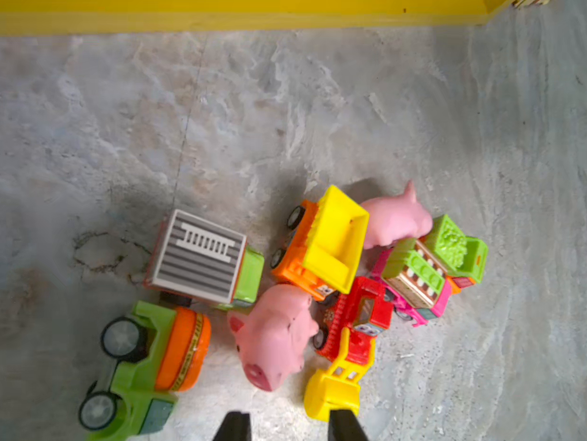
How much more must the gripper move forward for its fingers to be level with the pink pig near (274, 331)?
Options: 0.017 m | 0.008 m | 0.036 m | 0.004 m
0.036 m
